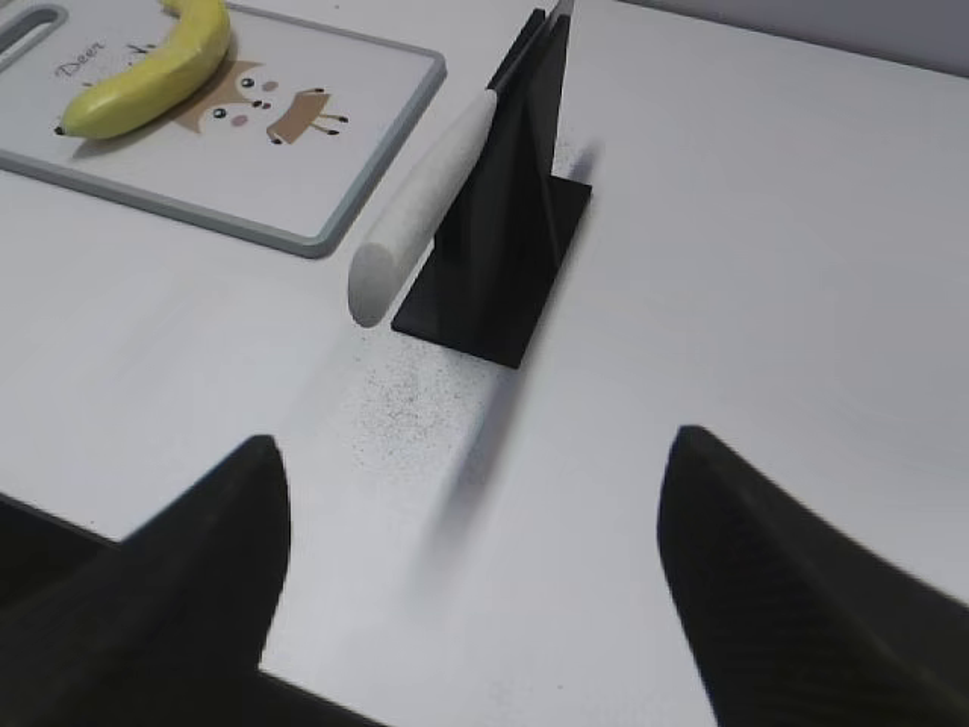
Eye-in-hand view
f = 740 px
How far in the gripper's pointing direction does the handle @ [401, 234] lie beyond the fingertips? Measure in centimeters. 16.3
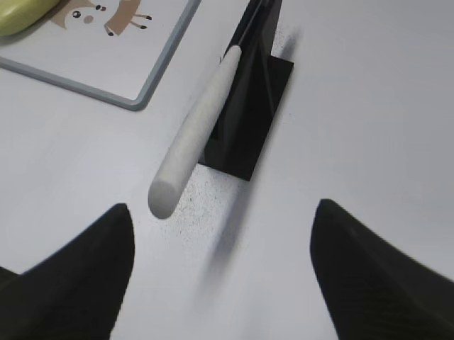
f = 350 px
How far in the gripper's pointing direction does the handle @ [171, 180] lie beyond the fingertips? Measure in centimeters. 7.7
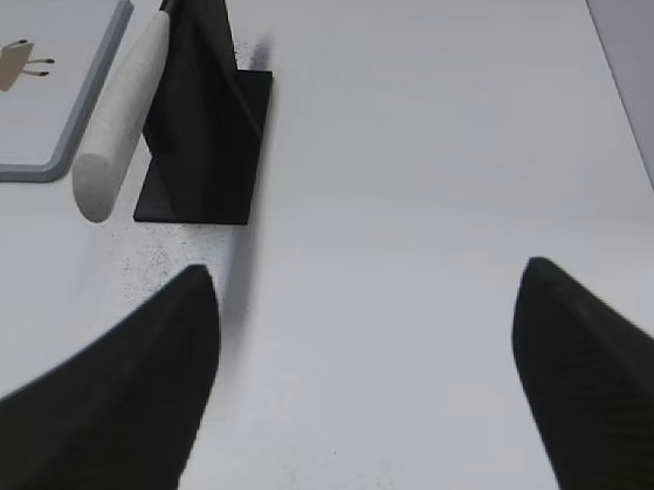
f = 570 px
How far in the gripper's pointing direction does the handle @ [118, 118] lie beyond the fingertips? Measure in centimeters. 15.7
